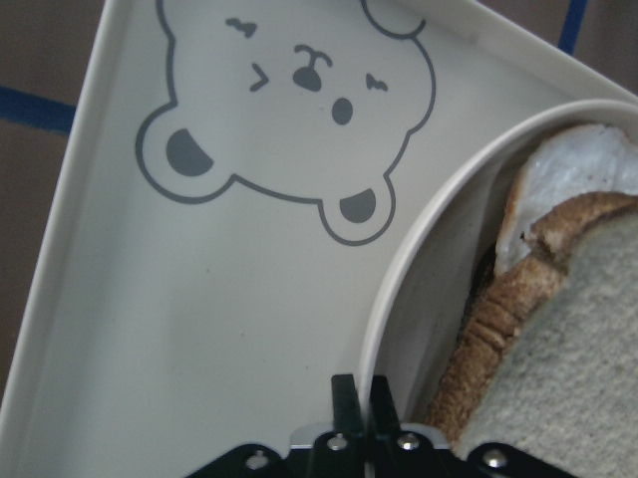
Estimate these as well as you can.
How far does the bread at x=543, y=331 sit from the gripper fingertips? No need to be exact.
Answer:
0.07 meters
